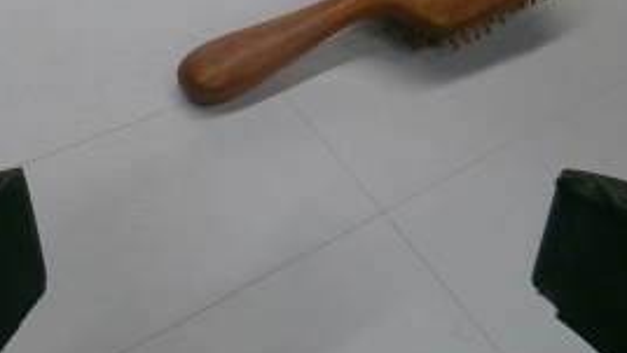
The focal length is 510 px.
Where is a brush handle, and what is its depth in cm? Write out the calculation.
Position in the image: (237, 59)
Endpoints: (264, 22), (285, 64)
Apparent span = sqrt((285 - 264)^2 + (64 - 22)^2) = 47 px
True span: about 2.3 cm
Depth = focal length * true span / apparent span = 510 * 2.3 / 47 = 25.0 cm
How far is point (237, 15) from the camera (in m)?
0.27
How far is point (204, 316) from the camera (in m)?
0.19
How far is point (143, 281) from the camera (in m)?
0.19
